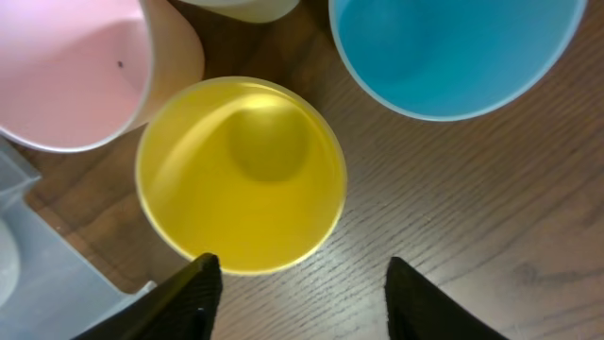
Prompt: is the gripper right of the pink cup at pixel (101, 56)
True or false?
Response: true

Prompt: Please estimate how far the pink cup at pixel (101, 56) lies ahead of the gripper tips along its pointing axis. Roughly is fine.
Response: about 0.11 m

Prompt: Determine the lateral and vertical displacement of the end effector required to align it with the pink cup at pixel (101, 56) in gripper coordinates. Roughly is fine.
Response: left 0.11 m / up 0.06 m

